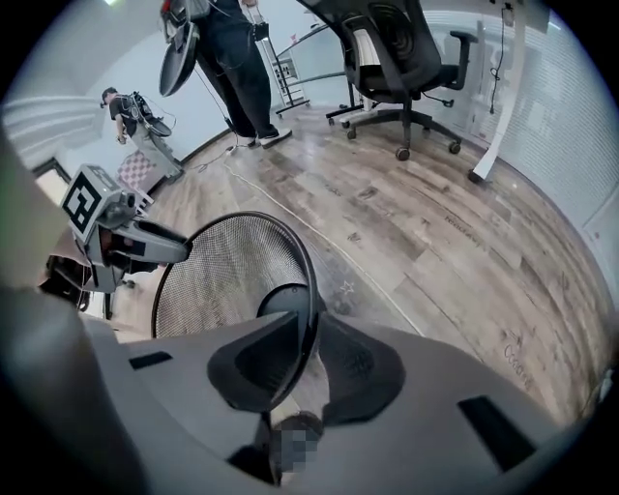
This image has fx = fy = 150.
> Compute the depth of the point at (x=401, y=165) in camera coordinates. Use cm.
56.2 centimeters.
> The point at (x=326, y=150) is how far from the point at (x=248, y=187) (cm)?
50.7 centimeters.
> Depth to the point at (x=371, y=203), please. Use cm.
48.3 centimeters.
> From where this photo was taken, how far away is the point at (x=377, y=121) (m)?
0.688 meters.
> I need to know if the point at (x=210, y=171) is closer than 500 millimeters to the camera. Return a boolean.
False
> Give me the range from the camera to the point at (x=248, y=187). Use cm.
76.3 centimeters.
